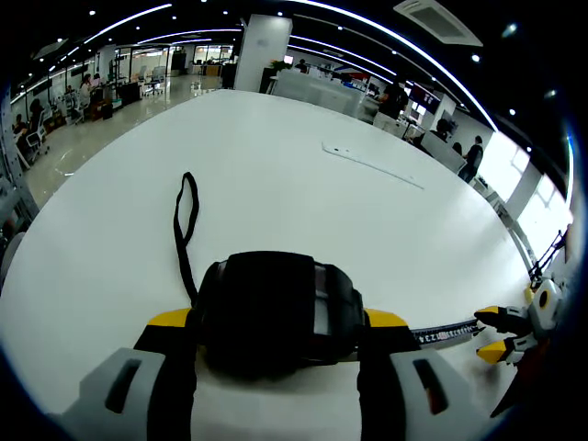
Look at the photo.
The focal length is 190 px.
* **depth at the spot at pixel (413, 210):** 0.305 m
* **distant one of the tape measure at (275, 311), the table at (184, 221):** the table
* **the spot at pixel (197, 223) vs the spot at pixel (281, 144) nearer:** the spot at pixel (197, 223)
* **the spot at pixel (344, 117) depth (from camera):** 0.784 m
* **the spot at pixel (220, 77) distance from lens:** 4.063 m
* **the spot at pixel (373, 219) vs the spot at pixel (168, 223) farther:** the spot at pixel (373, 219)
